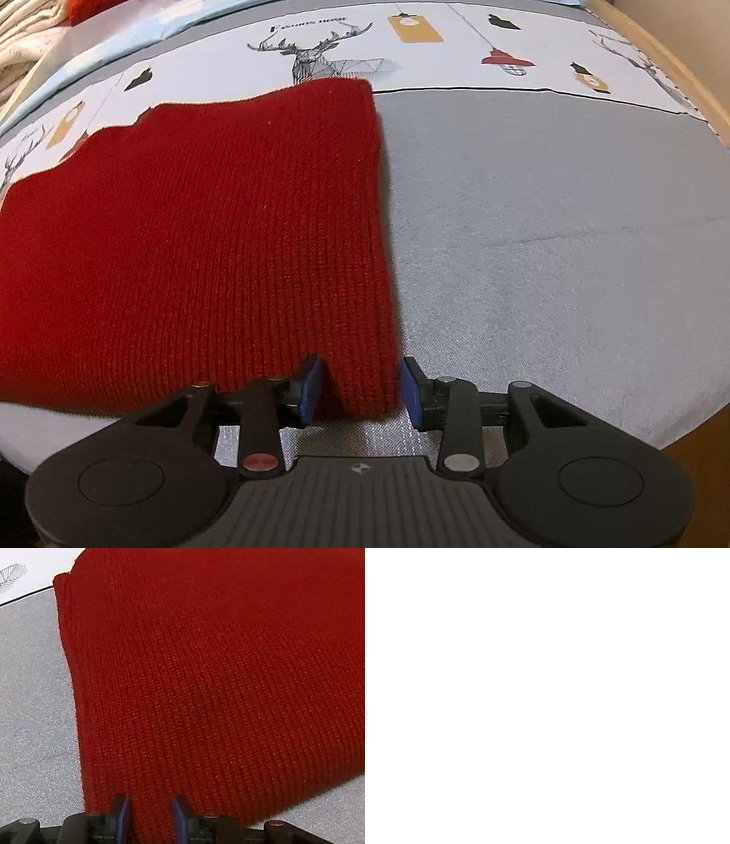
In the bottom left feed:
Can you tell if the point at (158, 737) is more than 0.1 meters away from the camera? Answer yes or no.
Yes
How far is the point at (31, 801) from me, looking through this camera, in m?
Around 0.192 meters
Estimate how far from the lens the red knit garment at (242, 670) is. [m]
Around 0.203 meters
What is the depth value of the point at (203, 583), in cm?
Around 25.6 centimeters
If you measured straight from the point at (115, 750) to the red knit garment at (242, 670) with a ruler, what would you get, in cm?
Around 10.0 centimeters
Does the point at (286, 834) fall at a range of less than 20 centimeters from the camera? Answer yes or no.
Yes
